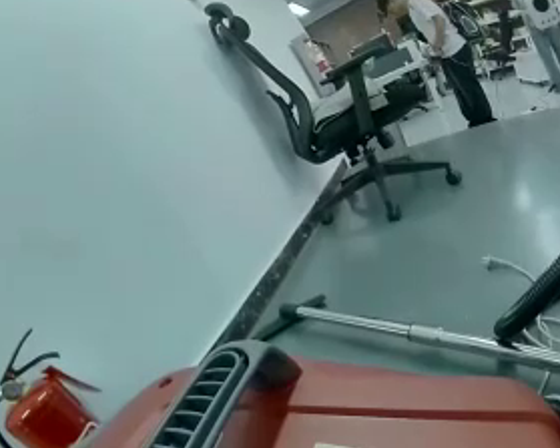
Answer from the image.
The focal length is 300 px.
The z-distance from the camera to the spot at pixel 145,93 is 93.6 centimetres.
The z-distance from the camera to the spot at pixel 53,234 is 54.7 centimetres.
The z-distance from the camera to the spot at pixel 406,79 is 127.0 centimetres.
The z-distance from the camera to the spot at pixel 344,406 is 12.6 centimetres.
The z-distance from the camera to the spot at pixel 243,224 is 114.8 centimetres.
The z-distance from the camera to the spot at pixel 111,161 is 74.4 centimetres.
